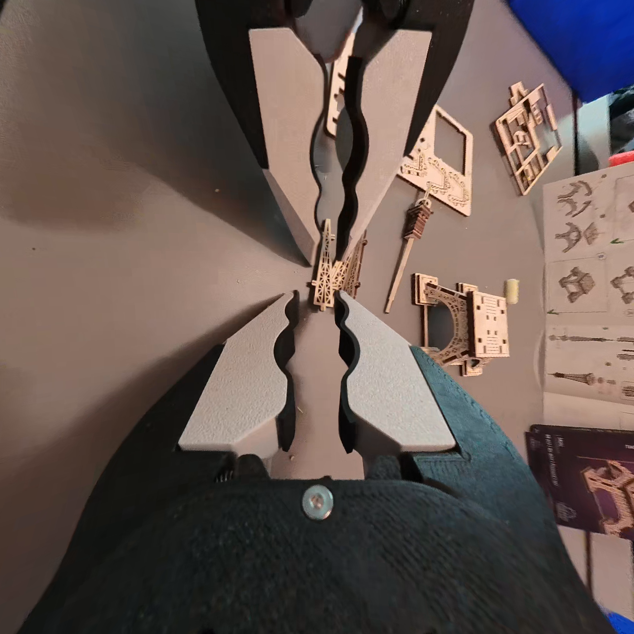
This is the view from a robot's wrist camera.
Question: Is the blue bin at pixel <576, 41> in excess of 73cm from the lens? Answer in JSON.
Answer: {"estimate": false}

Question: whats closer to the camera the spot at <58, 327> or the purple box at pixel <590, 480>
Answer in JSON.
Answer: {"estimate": "spot at <58, 327>"}

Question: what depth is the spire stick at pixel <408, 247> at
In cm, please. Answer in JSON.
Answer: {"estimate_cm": 20.6}

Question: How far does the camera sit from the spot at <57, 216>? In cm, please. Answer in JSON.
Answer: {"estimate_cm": 11.0}

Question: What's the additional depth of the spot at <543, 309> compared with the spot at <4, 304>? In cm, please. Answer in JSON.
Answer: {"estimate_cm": 22.3}

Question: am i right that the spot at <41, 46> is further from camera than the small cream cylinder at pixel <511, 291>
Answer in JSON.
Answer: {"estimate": false}

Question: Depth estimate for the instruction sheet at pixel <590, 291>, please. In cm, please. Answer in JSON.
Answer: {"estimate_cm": 30.2}

